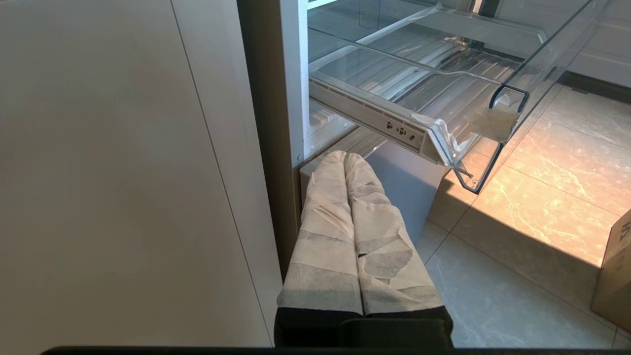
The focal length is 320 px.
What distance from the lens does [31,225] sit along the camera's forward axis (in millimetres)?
262

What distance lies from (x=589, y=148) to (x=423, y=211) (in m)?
1.33

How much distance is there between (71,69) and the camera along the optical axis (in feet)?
0.76

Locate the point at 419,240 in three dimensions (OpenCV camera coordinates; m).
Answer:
(0.428, 0.254, 1.325)

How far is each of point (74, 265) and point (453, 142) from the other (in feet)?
1.39

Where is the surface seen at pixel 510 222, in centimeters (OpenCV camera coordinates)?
(85.1, 19.0, 139.5)

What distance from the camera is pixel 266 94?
403 millimetres

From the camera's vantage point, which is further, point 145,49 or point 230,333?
point 230,333

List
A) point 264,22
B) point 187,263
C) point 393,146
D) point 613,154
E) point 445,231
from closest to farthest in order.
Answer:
point 264,22
point 187,263
point 393,146
point 445,231
point 613,154

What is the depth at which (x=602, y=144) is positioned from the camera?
1758mm

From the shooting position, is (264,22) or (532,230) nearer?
(264,22)

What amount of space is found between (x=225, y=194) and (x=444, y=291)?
102.2 cm

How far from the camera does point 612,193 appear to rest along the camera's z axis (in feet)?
4.97

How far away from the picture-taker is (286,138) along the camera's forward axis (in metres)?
0.45

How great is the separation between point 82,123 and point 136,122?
4.2cm

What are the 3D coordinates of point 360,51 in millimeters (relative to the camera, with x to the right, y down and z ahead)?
(82, -231, 584)

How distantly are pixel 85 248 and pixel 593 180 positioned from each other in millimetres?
2039

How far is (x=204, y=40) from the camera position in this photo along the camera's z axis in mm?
299

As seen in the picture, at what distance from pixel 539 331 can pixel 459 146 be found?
41.98 inches

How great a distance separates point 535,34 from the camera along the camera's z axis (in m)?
0.63

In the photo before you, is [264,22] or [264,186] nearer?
[264,22]

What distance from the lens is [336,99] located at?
1.522 ft

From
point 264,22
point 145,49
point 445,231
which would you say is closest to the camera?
point 145,49
